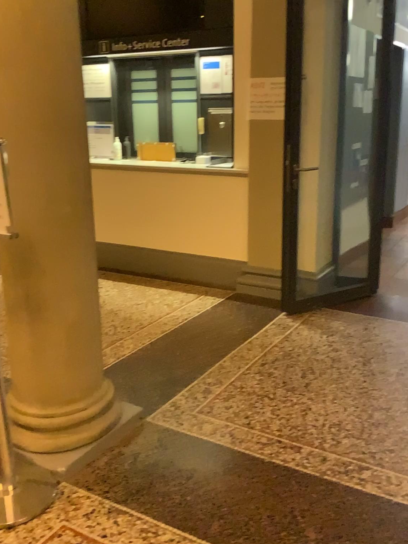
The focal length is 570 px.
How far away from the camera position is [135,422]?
2.73m

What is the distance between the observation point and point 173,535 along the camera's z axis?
203 centimetres

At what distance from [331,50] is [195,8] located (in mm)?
1310

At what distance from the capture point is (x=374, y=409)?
2814 mm

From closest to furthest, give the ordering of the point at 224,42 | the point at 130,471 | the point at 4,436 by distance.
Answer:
the point at 4,436
the point at 130,471
the point at 224,42

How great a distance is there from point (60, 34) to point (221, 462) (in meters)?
1.82

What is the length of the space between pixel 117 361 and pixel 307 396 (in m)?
1.14

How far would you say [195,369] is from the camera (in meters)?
3.29

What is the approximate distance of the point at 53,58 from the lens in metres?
2.10

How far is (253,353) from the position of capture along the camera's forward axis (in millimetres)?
3488

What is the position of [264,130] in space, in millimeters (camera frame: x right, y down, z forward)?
(455, -1060, 4216)

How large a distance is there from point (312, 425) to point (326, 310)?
161cm

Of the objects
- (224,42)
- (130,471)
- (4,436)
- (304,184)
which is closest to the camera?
(4,436)

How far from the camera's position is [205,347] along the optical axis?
357 centimetres

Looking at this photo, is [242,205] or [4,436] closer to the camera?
[4,436]

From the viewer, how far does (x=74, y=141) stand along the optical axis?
2214 millimetres

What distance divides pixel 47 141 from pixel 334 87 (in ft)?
8.55

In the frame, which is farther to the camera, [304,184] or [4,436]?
[304,184]

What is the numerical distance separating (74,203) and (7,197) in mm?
256

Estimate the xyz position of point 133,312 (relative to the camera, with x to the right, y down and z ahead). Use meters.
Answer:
(-0.52, 0.30, 4.18)

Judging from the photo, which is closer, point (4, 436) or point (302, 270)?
point (4, 436)

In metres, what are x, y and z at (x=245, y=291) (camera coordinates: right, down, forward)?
(0.34, 0.16, 4.56)

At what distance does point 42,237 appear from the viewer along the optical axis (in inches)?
88.7
